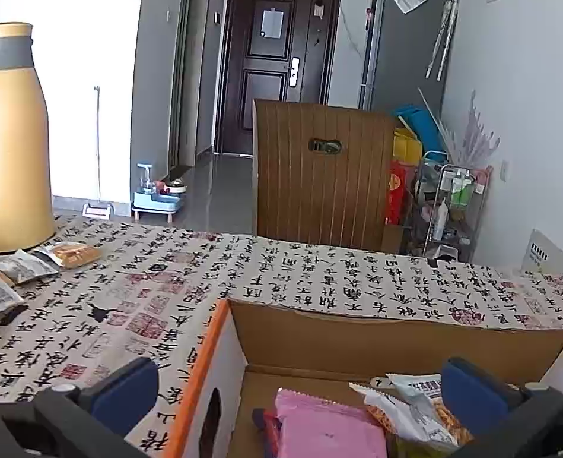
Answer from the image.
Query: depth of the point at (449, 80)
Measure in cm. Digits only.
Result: 272.1
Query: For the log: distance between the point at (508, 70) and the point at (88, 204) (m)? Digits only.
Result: 2.589
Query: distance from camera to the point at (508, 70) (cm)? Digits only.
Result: 179.4
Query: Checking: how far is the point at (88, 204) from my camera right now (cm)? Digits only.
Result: 275.5
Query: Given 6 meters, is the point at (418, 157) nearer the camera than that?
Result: yes
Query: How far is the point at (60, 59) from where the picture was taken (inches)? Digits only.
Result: 96.5
